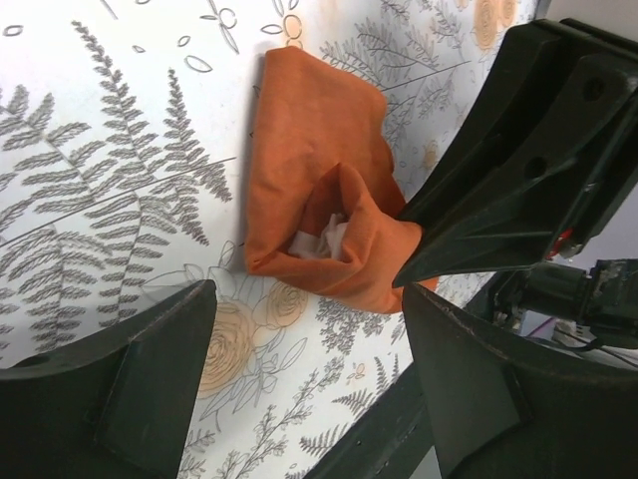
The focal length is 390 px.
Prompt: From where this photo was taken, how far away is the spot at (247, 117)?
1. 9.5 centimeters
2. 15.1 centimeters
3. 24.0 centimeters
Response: 2

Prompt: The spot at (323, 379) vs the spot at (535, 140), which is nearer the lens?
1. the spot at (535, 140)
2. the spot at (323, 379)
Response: 1

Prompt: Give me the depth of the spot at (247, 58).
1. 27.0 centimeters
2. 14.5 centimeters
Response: 2

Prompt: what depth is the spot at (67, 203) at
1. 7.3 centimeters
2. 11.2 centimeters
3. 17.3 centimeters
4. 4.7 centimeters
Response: 2

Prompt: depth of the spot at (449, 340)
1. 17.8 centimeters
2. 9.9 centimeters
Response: 2

